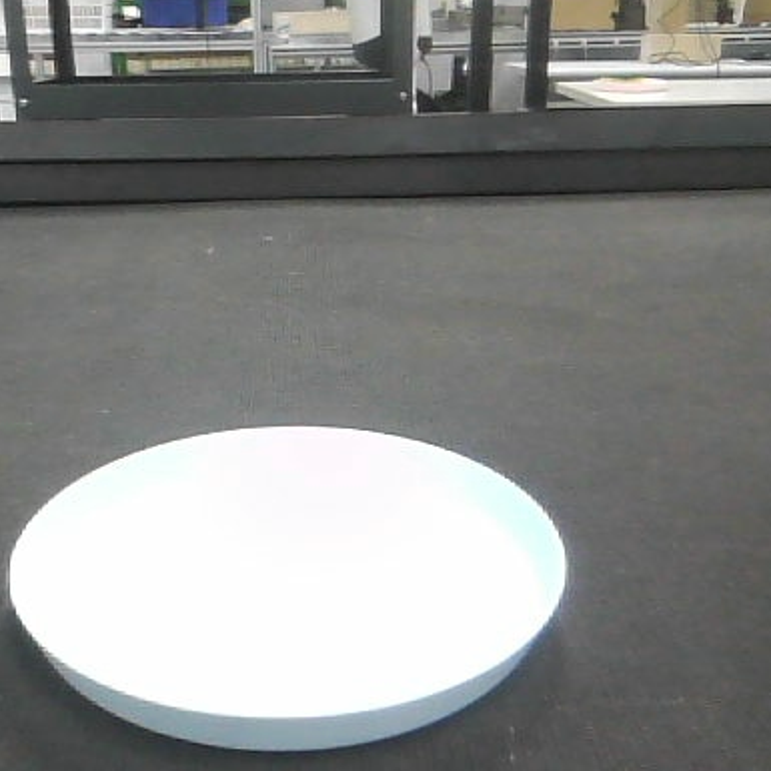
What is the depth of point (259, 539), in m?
0.371
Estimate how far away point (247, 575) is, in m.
0.344
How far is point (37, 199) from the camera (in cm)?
101.1
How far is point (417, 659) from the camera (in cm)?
30.2
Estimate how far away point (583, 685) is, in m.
0.296
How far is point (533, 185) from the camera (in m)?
1.004
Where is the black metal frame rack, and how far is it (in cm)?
(67, 95), 175.2 cm
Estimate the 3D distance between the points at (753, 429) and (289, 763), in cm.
31.7
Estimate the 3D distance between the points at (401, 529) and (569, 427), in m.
0.139
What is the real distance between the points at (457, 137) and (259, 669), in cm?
79.6
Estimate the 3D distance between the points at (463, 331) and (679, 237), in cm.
31.1
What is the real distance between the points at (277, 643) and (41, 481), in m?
0.164
